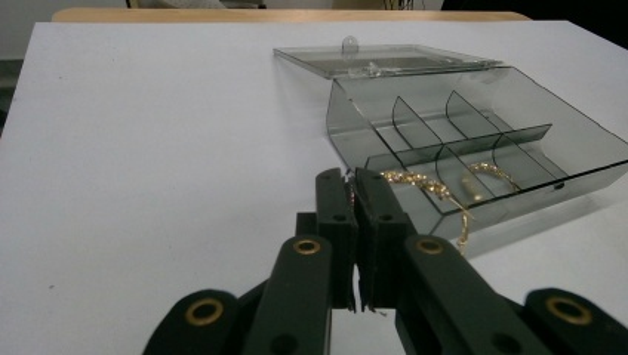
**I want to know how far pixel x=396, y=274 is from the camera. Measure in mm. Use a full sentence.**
From the viewpoint of this photo, pixel x=396, y=274 is 79 millimeters away.

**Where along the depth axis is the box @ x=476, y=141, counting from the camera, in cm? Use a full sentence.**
The box @ x=476, y=141 has a depth from the camera of 23.4 centimeters.

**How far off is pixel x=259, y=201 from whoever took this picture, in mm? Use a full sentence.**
The depth of pixel x=259, y=201 is 194 millimeters.

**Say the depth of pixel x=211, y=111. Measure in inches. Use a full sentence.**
Pixel x=211, y=111 sits 9.7 inches from the camera.

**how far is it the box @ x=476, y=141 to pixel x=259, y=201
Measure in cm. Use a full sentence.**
distance from the box @ x=476, y=141 to pixel x=259, y=201 is roughly 16.2 centimeters

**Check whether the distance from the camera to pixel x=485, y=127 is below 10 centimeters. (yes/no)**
No.

